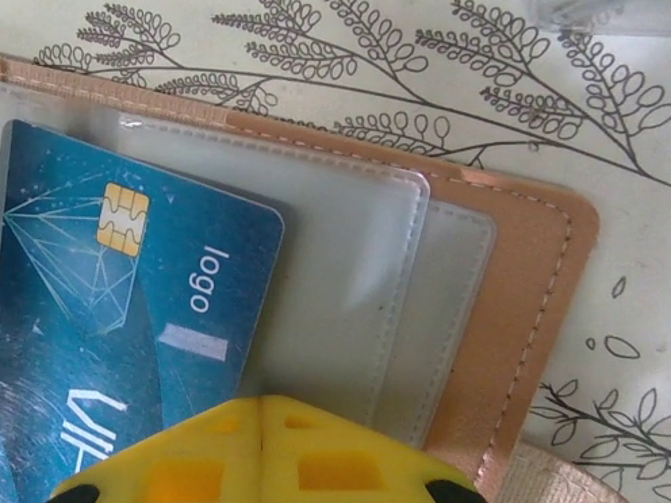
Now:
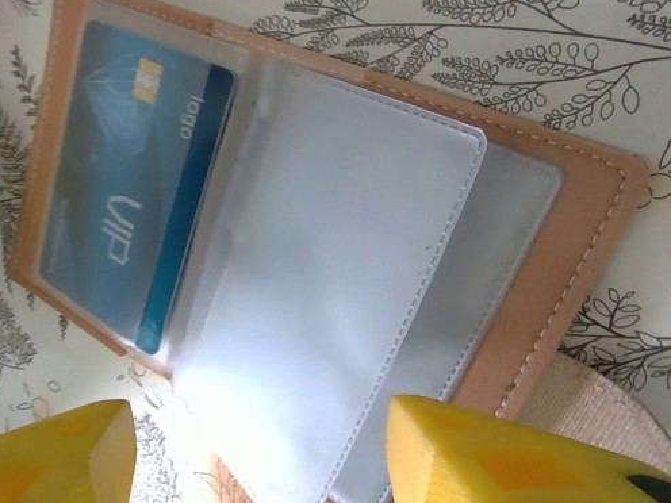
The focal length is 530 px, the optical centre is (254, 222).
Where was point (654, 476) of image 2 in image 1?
on the gripper
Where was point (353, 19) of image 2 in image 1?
[163, 59]
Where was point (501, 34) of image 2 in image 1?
[339, 95]
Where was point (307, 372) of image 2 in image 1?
hidden
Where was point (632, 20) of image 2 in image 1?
[485, 94]
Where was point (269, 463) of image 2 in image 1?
out of view
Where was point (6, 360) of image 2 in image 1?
out of view
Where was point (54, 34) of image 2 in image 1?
out of view
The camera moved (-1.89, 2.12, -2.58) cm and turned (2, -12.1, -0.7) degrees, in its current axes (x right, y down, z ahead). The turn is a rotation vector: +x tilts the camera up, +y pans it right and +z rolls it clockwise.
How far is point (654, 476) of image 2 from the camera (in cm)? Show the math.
Match in image 1: it moves with the camera, so can't triangulate
Depth by eye ≈ 6.3 cm
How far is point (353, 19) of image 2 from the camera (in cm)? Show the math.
Match in image 1: (163, 59)
Lens distortion: small
With the camera's turn undone = (163, 59) rotated by (-2, 12.1, 0.7) degrees = (278, 81)
Parallax in x = 278 - 353 = -75 px
Pixels from centre = 278 - 254 = 24 px
Depth = (focal length * move right - pixels from centre * move ahead) / parallax = (530 * (-1.89) - 24 * (-2.58)) / (-75) = (-1001.7 - (-61.92)) / (-75) = -939.78 / (-75) = 12.5 cm
